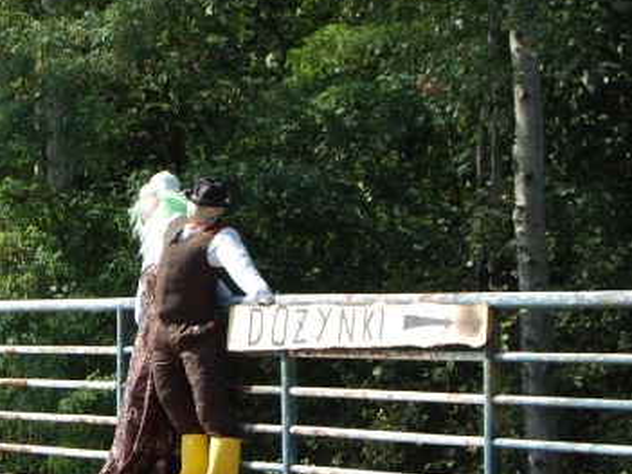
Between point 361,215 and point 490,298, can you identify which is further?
point 361,215

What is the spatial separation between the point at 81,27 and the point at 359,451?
505 cm

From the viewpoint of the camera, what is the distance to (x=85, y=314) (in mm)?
17665

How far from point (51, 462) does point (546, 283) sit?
5120 mm

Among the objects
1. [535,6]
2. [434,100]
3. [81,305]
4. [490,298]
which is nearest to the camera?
[490,298]

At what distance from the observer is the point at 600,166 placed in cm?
2182

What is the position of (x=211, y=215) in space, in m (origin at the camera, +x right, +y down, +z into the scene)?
(-0.65, -0.13, 10.90)

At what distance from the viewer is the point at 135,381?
37.0ft

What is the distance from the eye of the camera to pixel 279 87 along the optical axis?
18916 mm

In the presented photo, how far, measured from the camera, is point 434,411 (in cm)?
1847

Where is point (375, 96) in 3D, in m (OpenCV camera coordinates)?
(0.65, -1.56, 19.45)

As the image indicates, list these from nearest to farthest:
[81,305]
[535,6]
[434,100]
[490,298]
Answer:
[490,298], [81,305], [535,6], [434,100]

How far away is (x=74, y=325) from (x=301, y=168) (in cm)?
293

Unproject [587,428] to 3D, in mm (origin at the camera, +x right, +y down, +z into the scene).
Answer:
(2980, 2099, 19519)

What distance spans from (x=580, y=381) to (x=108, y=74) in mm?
6047

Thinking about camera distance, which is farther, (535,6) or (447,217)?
(447,217)

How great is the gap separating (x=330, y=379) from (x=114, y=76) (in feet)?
12.2

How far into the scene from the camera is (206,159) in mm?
19425

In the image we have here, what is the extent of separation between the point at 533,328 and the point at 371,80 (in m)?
4.24

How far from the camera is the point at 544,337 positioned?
55.6 ft

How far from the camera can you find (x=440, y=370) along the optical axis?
730 inches

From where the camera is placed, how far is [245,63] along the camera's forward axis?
66.0ft

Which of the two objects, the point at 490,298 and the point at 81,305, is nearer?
the point at 490,298
